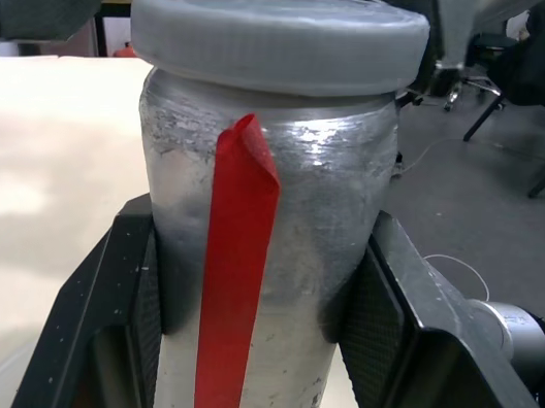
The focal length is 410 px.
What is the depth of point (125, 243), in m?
0.070
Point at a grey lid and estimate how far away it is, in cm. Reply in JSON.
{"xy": [260, 38], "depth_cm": 5.4}
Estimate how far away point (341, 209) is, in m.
0.063
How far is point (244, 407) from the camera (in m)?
0.080
